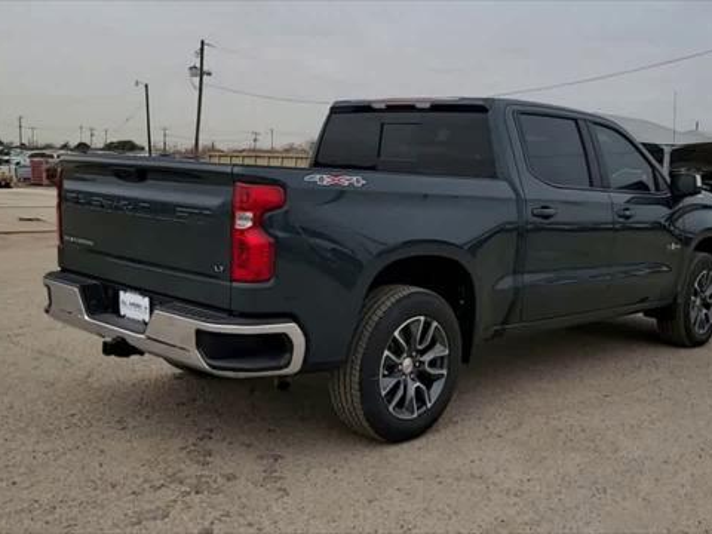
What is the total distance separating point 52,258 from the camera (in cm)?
1106

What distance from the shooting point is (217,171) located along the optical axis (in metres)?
3.56

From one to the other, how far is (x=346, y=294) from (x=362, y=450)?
0.87 meters

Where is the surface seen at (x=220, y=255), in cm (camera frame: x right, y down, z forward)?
(-61, -5, 356)

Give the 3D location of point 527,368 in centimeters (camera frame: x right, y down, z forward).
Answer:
(126, 75, 579)

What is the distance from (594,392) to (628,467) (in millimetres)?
1321

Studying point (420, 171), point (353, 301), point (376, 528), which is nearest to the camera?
point (376, 528)

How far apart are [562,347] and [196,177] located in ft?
12.7

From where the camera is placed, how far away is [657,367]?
19.4 ft

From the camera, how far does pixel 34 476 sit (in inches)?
143

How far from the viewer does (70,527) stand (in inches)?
125

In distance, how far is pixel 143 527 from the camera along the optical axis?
3190 millimetres

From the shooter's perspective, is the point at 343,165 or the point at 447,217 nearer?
the point at 447,217

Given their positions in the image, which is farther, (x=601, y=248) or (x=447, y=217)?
(x=601, y=248)

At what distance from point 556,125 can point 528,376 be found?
1758mm

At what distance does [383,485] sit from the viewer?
144 inches

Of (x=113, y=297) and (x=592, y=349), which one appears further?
(x=592, y=349)

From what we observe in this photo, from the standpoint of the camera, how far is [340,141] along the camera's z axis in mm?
5673

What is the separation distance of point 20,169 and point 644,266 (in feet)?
195

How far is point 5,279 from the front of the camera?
29.3 feet

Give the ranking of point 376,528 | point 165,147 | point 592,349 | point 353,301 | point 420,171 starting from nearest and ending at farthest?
point 376,528
point 353,301
point 420,171
point 592,349
point 165,147

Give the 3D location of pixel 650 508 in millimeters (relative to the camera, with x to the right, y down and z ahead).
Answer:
(1303, 1067, 3457)

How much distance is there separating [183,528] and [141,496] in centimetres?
37
